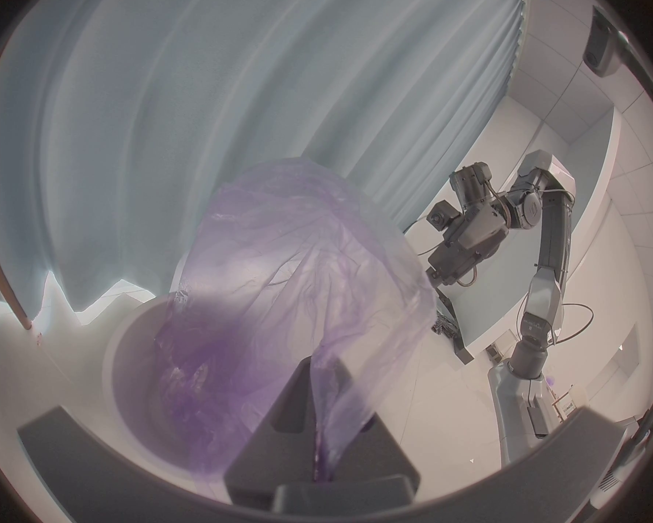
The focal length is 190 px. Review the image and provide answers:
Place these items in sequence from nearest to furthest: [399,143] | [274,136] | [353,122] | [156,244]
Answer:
[156,244] < [274,136] < [353,122] < [399,143]

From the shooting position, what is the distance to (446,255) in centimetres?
21.8

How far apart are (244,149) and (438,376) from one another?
1.28 m

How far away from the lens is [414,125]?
1.944ft

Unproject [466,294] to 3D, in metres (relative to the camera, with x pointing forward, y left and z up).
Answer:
(1.909, -1.630, -0.382)

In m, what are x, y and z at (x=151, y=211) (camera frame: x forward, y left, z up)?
(0.212, 0.261, 0.075)

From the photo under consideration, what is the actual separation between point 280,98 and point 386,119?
0.31 metres

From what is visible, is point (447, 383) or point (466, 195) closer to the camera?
point (466, 195)

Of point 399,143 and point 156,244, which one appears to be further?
point 399,143

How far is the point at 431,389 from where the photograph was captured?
0.75 metres

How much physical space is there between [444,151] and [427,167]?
0.749 ft

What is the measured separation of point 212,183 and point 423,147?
3.116 ft

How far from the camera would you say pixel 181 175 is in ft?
0.65

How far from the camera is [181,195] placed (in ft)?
0.69

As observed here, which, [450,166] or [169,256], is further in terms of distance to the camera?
[450,166]

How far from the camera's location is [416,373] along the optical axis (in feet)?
2.56

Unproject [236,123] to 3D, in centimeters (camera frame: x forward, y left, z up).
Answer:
(27.2, 15.9, 24.9)

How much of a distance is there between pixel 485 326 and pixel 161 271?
1.81m

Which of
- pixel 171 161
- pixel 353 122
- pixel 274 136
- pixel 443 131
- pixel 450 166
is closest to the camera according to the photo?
pixel 171 161

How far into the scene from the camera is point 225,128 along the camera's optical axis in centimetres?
25.2

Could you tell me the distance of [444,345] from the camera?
1216 millimetres

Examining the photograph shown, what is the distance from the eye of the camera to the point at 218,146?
26.5cm

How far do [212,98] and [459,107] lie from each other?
48.26 inches
